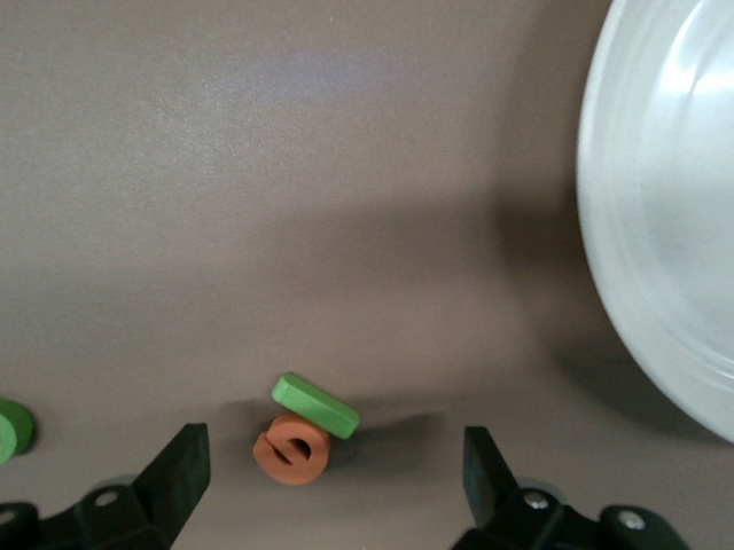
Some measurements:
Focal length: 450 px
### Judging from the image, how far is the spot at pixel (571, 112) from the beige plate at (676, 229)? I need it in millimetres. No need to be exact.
50 mm

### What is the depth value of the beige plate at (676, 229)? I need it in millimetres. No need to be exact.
141 mm

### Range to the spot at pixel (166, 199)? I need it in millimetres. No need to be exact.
151 mm

